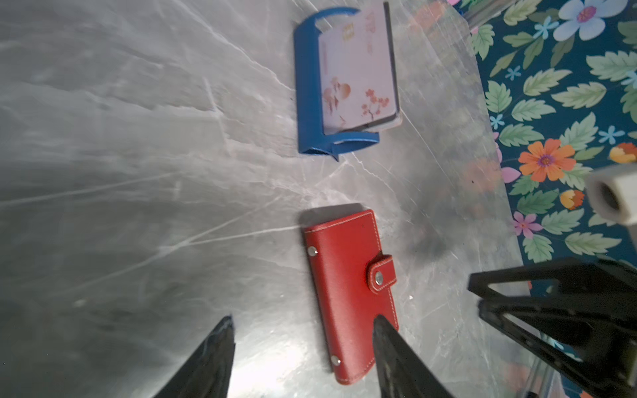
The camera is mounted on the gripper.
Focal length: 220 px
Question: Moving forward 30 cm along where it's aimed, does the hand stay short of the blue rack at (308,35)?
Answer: Nope.

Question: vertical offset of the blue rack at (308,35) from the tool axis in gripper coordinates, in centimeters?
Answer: Up 12 cm.

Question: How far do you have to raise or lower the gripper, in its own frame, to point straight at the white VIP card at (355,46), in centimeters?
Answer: Up 11 cm.

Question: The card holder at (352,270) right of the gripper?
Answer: Yep.

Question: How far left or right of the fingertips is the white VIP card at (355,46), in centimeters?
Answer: Right 3 cm.

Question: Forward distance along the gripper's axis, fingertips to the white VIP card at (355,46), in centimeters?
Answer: About 14 cm.

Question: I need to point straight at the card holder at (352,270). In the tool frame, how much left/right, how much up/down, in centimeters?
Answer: Right 3 cm, down 3 cm.

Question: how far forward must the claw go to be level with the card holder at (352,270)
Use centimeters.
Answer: About 6 cm.

